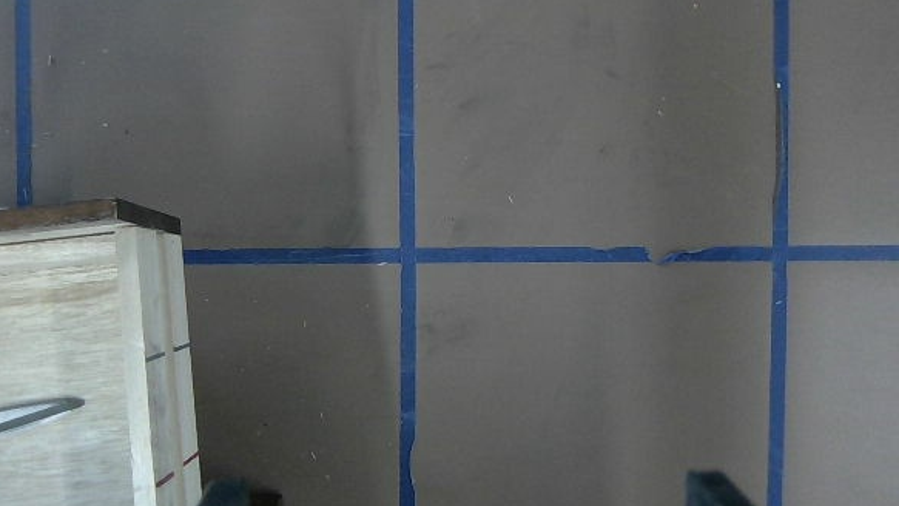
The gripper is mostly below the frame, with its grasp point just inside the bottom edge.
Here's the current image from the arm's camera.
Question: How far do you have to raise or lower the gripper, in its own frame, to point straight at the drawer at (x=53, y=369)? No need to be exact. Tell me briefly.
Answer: Move the gripper 3 centimetres down.

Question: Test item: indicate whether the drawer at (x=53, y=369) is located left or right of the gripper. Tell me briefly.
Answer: From what I can see, left.

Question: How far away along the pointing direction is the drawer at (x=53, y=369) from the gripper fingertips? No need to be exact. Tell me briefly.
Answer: 18 centimetres along the approach axis.

